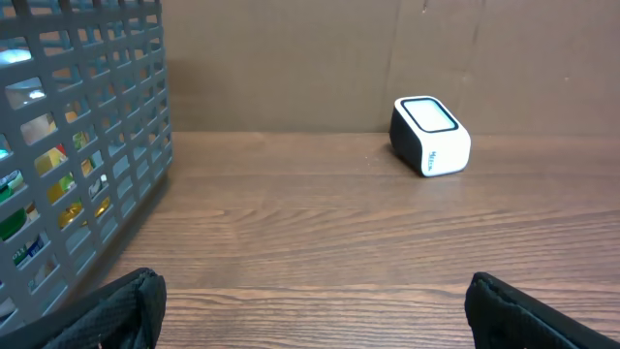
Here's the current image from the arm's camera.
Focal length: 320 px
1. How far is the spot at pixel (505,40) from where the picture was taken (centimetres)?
55.1cm
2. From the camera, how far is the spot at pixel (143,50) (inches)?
12.5in
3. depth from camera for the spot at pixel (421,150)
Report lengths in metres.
0.461m
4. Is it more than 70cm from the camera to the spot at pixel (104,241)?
No
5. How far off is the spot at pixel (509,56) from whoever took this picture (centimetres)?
56.6cm
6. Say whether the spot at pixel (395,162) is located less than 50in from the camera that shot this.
Yes
